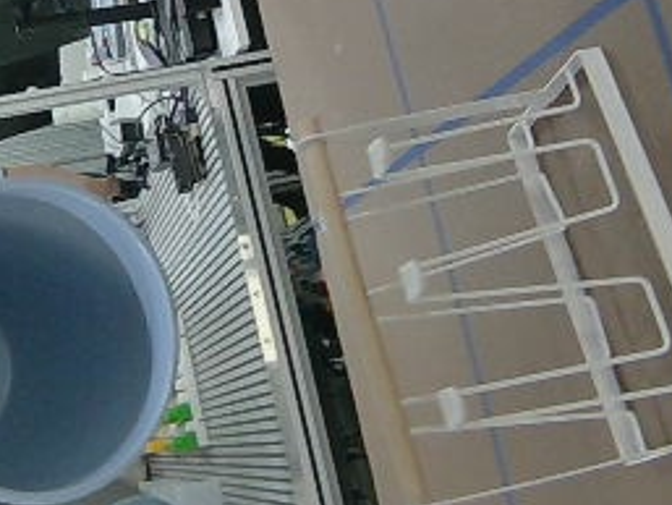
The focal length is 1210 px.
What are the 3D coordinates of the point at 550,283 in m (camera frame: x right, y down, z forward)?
(0.149, 0.020, 0.876)

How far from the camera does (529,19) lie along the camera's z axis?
81.4 centimetres

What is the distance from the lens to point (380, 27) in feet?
3.571

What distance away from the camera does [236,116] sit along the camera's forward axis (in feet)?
6.788

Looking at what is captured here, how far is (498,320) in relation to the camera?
38.87 inches

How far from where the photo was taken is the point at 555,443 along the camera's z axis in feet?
3.040

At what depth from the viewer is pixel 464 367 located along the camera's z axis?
1.082 metres

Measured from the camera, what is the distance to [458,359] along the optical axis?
109.2 cm

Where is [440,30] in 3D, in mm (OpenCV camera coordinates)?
(83, -177, 961)

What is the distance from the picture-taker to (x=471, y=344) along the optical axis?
3.438 feet

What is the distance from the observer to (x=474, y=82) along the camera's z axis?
92.5 cm

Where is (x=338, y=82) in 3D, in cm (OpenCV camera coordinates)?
(0.3, -17.5, 124.3)
